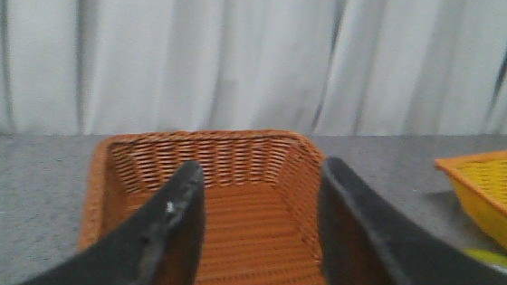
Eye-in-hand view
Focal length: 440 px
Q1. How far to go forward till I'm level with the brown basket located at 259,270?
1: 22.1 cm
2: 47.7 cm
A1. 1

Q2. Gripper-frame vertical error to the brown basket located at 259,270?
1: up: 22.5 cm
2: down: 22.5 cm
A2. 2

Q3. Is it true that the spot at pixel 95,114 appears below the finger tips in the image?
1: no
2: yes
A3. 1

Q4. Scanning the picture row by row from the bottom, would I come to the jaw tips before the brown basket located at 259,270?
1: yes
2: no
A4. 2

